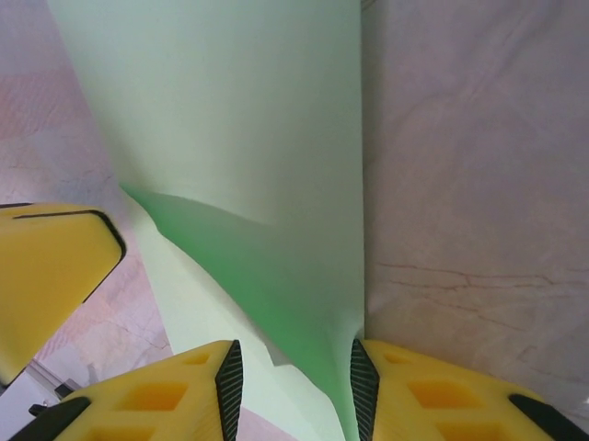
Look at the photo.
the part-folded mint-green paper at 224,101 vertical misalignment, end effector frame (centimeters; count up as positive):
6.1
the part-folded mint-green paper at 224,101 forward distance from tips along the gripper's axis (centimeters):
2.0
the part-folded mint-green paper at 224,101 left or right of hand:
left
